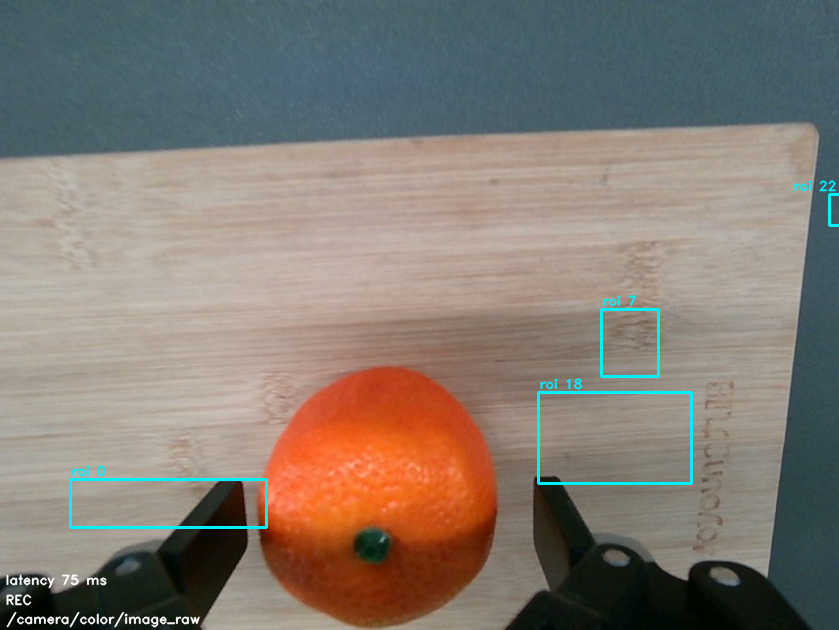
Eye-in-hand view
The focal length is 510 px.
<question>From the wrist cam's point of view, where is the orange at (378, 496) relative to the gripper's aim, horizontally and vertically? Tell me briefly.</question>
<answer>Translate 0.0 in to the left and 1.0 in up.</answer>
